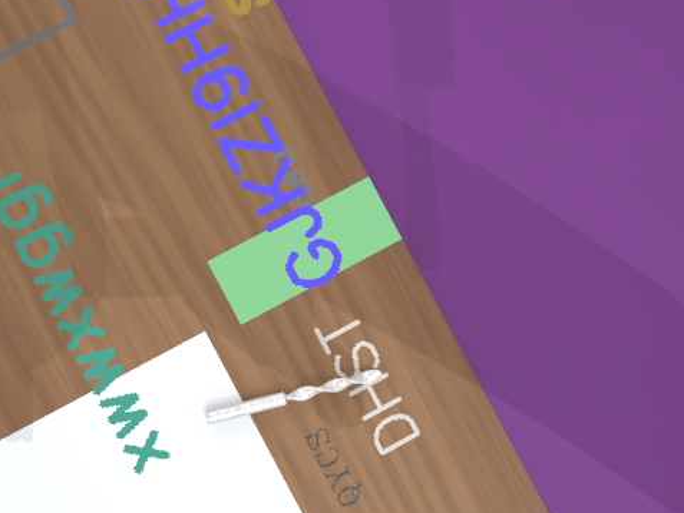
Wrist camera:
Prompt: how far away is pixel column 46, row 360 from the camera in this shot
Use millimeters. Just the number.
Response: 210

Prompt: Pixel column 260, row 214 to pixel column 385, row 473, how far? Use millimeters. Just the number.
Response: 97

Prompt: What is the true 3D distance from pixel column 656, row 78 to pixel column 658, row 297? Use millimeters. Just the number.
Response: 78

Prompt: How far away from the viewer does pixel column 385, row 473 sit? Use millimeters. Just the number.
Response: 221

